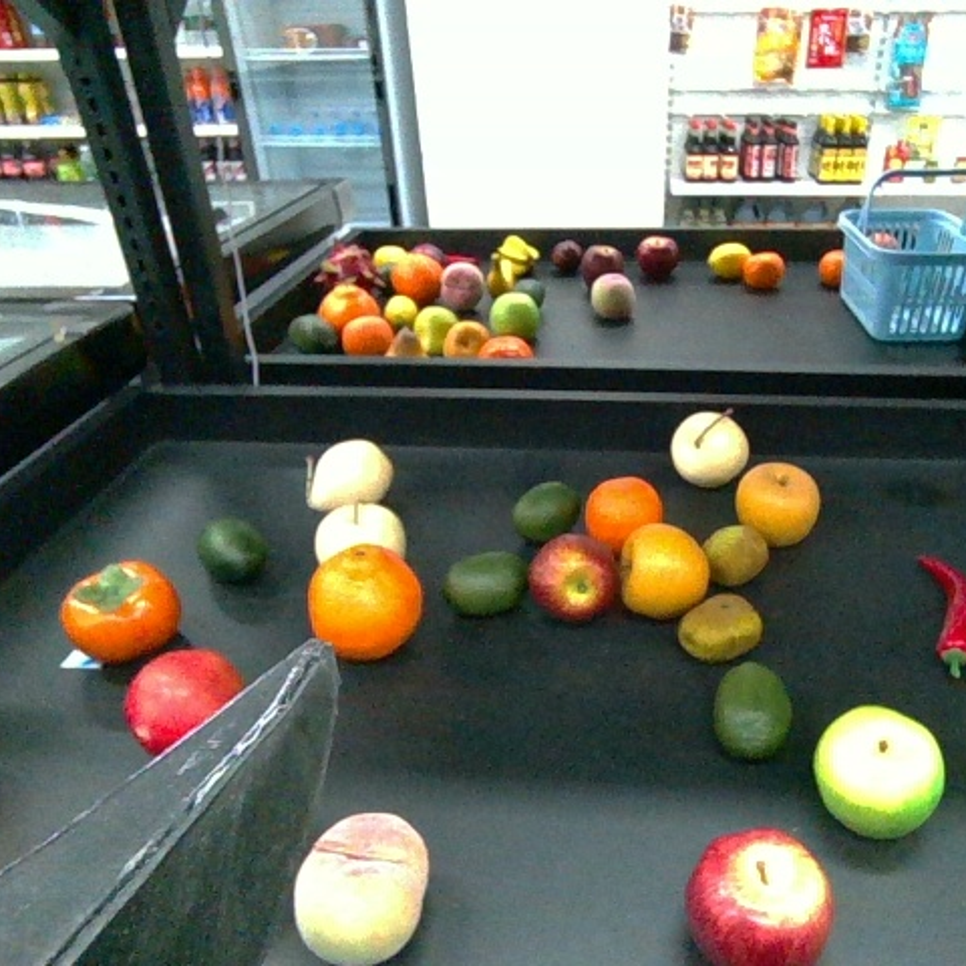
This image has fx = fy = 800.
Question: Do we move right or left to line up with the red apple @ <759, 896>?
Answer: right

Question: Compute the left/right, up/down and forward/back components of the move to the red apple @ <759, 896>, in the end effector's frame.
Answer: 83 millimetres to the right, 340 millimetres down and 191 millimetres forward

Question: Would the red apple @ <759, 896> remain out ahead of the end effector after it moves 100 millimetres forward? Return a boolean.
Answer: true

